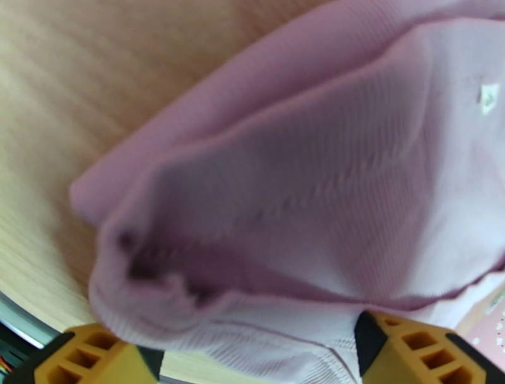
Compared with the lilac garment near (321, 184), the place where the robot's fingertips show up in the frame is lower.
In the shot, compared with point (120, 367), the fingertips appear higher.
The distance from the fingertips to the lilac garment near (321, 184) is 59 mm.
